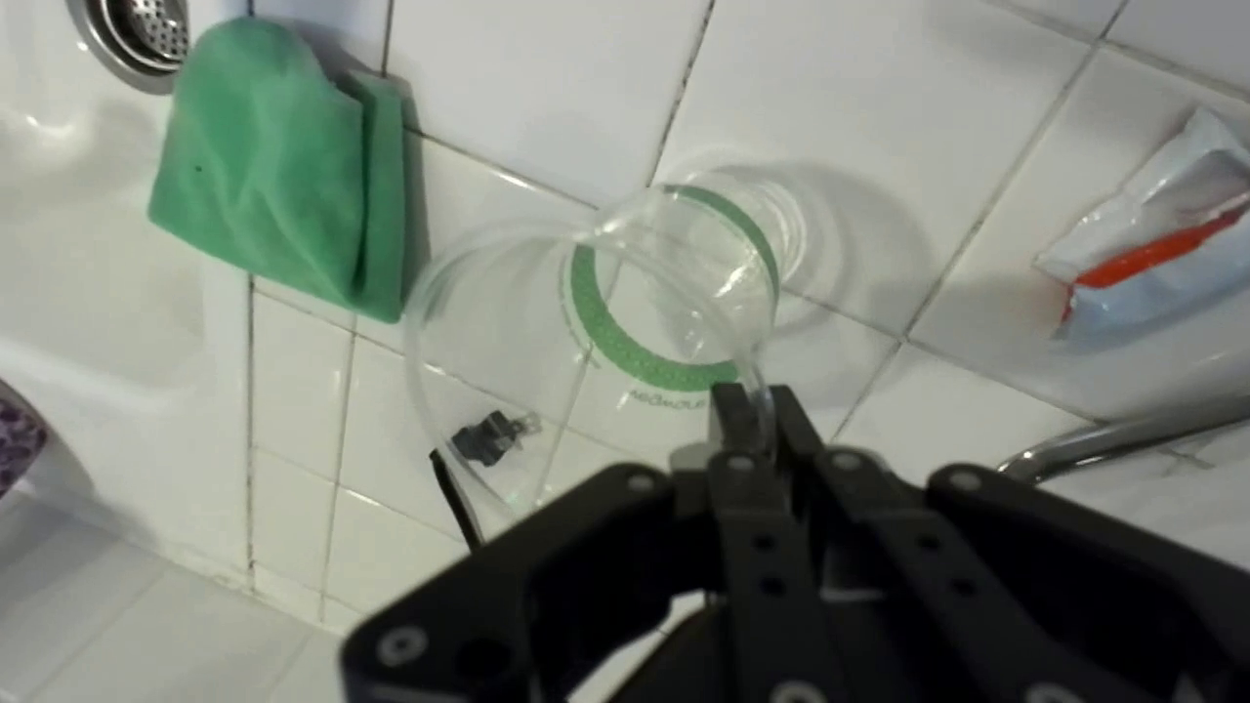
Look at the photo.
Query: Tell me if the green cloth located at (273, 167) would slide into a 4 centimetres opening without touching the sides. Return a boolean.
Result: false
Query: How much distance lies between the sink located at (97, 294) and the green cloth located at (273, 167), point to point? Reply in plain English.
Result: Measured in 3D, the distance from the sink located at (97, 294) to the green cloth located at (273, 167) is 18.4 centimetres.
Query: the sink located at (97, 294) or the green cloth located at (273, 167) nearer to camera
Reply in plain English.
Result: Of the two, the sink located at (97, 294) and the green cloth located at (273, 167), the one nearest the camera is the green cloth.
